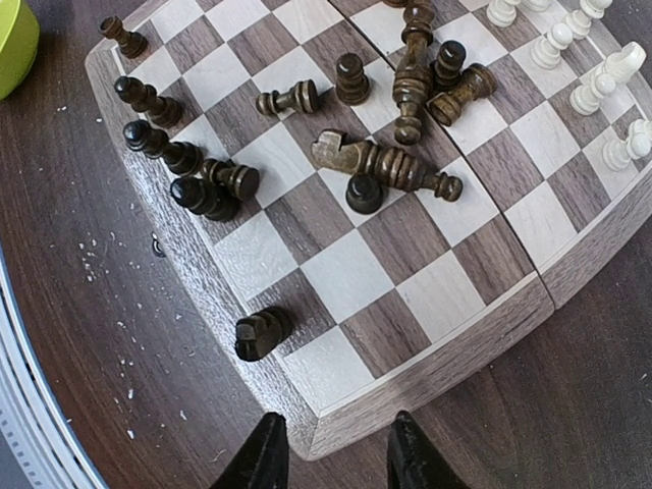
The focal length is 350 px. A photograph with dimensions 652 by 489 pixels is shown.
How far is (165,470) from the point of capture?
182 millimetres

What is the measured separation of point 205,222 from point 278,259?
0.041 metres

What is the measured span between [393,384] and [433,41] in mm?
165

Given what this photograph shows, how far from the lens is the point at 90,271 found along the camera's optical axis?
19.2 cm

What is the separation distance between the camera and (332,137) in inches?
5.40

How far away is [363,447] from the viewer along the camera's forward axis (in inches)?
6.65

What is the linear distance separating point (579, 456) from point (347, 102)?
0.828 ft

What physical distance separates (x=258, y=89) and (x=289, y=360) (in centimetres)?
13.0

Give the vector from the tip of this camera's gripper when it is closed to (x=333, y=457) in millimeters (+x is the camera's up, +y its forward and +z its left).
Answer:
(-68, 78, 0)

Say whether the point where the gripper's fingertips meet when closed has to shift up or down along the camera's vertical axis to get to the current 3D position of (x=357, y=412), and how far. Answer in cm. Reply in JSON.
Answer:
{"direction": "down", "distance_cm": 2.4}

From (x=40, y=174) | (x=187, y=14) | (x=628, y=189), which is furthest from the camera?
(x=40, y=174)

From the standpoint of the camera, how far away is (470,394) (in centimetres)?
16.4

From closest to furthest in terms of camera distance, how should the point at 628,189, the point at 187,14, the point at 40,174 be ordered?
the point at 628,189 < the point at 187,14 < the point at 40,174

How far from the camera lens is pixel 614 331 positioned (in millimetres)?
154

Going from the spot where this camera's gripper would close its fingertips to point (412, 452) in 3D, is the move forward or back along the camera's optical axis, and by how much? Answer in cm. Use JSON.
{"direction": "back", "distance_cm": 2.4}

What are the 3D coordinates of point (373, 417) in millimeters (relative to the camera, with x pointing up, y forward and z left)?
(-81, 145, -19)

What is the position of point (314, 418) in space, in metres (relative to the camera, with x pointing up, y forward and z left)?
(-0.082, 0.148, 0.008)

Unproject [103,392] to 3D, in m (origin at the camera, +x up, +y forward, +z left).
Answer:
(-0.105, 0.189, 0.158)

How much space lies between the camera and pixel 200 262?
157 millimetres

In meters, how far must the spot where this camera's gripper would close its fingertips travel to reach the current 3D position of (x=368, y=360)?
0.056

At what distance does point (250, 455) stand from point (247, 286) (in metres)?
0.093

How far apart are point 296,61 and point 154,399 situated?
21.3 centimetres

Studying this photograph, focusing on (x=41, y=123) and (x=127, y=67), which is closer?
(x=127, y=67)

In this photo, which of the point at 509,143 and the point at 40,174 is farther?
the point at 40,174

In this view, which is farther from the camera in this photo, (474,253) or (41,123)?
(41,123)

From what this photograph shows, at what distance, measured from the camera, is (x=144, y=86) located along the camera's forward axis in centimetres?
13.1

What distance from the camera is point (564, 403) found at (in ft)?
0.513
